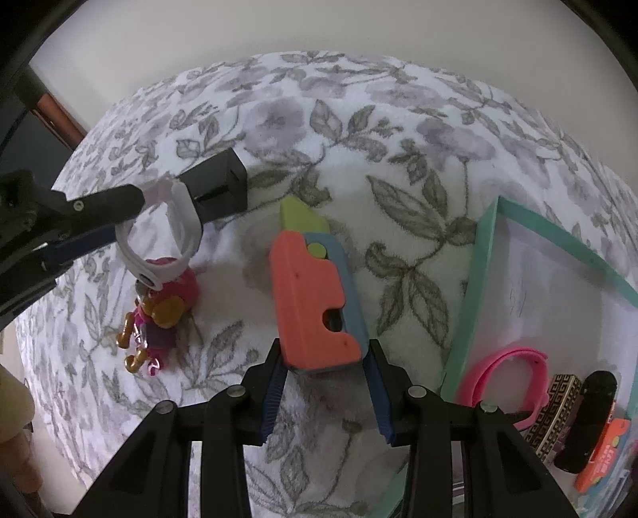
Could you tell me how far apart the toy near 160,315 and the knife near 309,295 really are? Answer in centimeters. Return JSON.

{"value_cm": 8.9}

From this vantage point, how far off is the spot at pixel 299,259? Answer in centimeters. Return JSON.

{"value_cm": 11.4}

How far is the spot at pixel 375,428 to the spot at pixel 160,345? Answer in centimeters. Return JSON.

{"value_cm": 13.5}

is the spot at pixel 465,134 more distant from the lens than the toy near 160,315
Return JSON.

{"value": true}

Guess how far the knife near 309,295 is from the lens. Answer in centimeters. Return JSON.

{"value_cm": 10.9}

